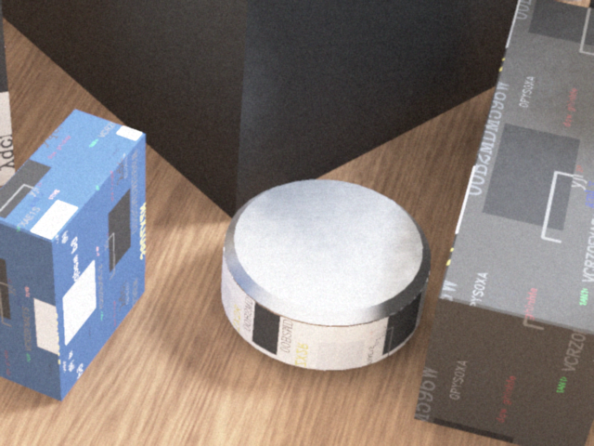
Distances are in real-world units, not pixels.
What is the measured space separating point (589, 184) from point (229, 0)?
0.526 feet

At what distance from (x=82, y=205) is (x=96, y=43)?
0.18 metres

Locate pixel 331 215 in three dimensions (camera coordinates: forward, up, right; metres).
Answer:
(0.600, 0.003, 0.014)

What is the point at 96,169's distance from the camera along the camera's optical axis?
0.53 m

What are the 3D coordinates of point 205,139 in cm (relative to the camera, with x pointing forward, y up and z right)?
(63.5, 3.6, -4.0)

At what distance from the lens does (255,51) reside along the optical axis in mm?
586

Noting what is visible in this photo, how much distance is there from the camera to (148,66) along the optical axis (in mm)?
648

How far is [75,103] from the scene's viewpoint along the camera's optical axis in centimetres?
69.7

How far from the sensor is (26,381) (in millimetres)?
563

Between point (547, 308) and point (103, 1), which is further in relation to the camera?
point (103, 1)

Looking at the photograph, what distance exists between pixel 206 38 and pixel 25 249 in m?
0.14

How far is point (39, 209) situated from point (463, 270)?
15.5 centimetres

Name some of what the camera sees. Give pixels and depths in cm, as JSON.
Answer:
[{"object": "can", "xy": [325, 275], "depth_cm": 57.4}]

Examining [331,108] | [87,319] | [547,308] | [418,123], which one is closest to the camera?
[547,308]

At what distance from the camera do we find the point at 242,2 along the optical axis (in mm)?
568

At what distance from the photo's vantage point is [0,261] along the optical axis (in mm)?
522

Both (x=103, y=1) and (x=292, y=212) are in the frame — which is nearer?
(x=292, y=212)

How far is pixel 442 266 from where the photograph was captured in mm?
633
